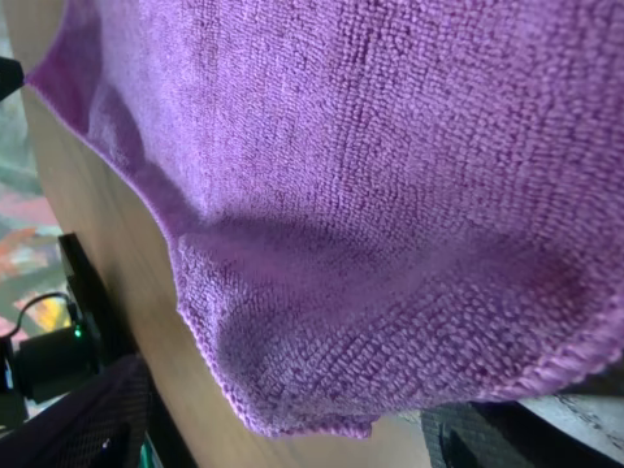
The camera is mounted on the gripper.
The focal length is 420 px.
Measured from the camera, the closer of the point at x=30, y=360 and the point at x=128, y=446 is the point at x=128, y=446.
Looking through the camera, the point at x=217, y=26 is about 13 cm away.
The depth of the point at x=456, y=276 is 8 cm.
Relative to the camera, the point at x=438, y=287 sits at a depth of 8 cm.
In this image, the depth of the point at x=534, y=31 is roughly 6 cm.
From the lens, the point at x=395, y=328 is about 8 cm away.
